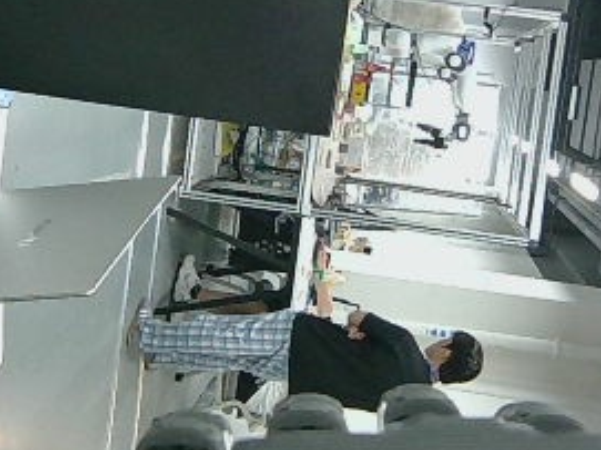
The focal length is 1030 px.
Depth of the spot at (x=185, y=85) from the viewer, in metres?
0.823 m.

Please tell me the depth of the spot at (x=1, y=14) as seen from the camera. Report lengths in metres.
0.833 m or so.

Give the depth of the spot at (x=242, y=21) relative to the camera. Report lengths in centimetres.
I'd estimate 80.0 cm.

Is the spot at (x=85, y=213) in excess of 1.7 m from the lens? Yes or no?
No.

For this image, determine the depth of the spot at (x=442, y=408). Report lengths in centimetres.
It's roughly 15.4 cm from the lens.

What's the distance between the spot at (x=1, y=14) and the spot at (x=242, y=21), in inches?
Around 7.9 in.

